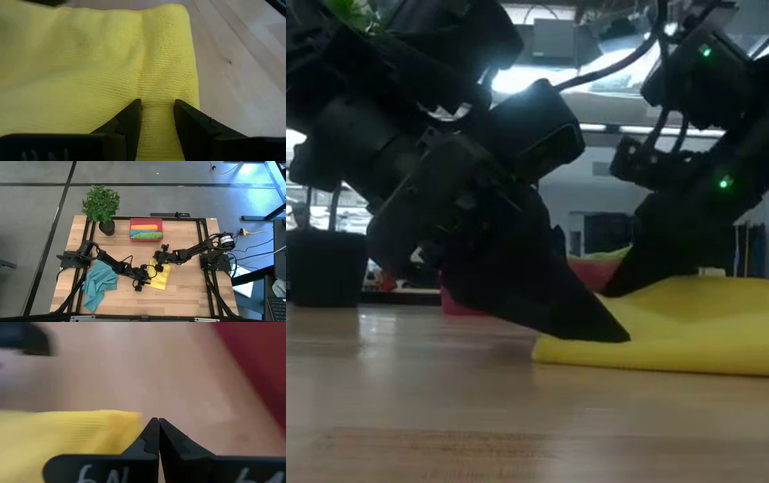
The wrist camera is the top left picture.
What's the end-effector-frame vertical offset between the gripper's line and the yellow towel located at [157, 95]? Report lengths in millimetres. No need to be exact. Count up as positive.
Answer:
8
